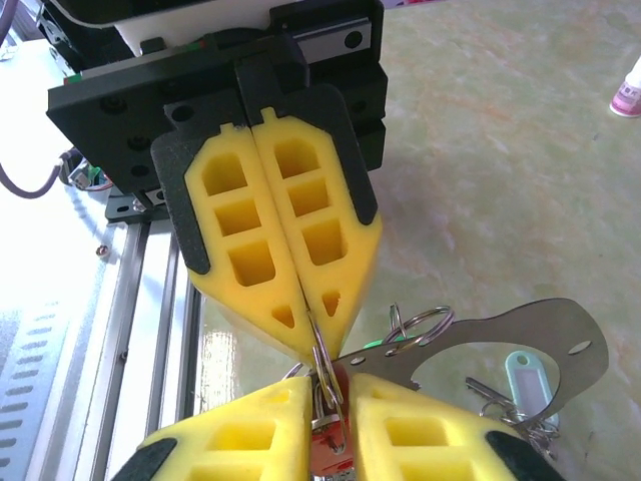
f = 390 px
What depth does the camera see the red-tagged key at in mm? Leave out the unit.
104
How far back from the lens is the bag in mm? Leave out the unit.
not in the image
